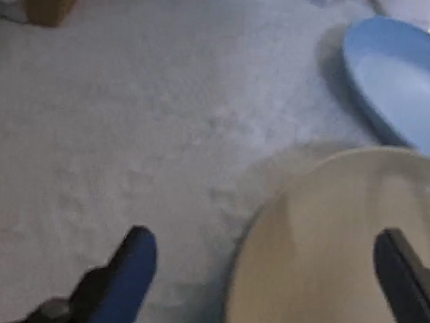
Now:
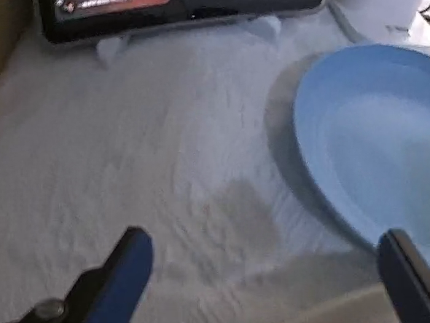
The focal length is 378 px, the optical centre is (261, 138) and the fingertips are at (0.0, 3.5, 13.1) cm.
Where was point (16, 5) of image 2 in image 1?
out of view
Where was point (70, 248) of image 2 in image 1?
[155, 95]
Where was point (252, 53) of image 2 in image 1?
[308, 10]
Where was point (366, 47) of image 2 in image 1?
[399, 22]
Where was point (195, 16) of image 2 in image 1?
out of view
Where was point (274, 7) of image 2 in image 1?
out of view
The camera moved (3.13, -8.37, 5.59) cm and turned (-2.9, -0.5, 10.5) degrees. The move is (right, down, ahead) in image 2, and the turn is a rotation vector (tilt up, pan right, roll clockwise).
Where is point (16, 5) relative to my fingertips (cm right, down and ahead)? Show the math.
In image 1: out of view, so can't triangulate
Depth ≈ 23.3 cm
Right of the camera ≈ -18.9 cm
Down from the camera ≈ -10.2 cm
Offset = (right, down, depth) − fingertips = (-18.9, -10.2, 23.3) − (0.0, 3.5, 13.1) = (-18.9, -13.7, 10.2) cm
Would the fingertips close on that exact spot? no
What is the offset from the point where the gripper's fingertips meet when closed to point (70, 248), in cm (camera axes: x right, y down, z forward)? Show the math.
In image 1: (155, 95)
Lens distortion: too large to triangulate
Depth ≈ 17.4 cm
Right of the camera ≈ -10.1 cm
Down from the camera ≈ 5.8 cm
Offset = (right, down, depth) − fingertips = (-10.1, 5.8, 17.4) − (0.0, 3.5, 13.1) = (-10.1, 2.3, 4.3) cm
Would the fingertips close on that exact spot? no
